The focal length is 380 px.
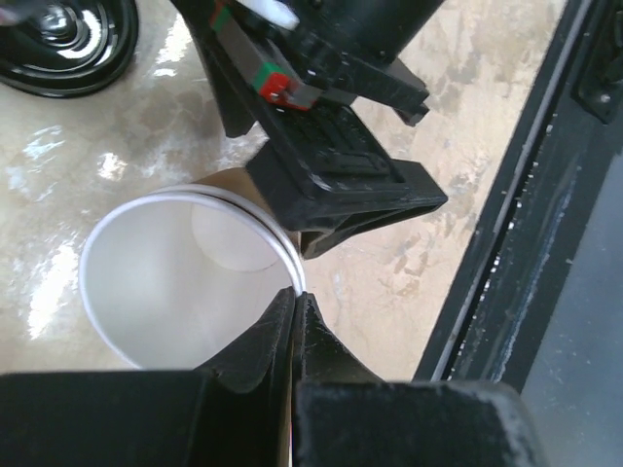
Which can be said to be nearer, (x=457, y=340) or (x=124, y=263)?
(x=124, y=263)

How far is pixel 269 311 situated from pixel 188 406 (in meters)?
0.084

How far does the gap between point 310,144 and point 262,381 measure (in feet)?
0.185

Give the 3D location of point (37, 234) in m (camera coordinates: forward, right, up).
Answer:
(0.228, -0.171, 0.001)

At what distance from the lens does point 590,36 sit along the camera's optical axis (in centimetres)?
41.2

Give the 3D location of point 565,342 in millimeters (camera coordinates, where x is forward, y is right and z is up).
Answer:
(445, 293, -126)

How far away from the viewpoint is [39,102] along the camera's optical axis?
0.727 ft

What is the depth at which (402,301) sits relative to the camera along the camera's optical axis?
34.9 cm

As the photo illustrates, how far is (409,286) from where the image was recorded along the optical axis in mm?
351

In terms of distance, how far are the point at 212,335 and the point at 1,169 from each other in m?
0.164

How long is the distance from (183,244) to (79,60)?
4.67 inches

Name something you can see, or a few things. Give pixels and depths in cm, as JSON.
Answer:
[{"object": "table", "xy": [458, 88], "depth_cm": 34.9}, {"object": "black lid", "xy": [58, 44], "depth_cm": 20.4}, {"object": "takeout coffee", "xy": [175, 282], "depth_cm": 18.3}]

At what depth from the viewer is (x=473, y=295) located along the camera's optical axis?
0.386 m

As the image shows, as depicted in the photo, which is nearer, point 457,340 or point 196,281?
point 196,281

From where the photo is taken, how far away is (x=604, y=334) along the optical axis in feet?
1.566

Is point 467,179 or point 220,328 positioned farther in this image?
point 467,179

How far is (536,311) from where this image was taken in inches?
16.48

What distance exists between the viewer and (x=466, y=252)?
0.377 m
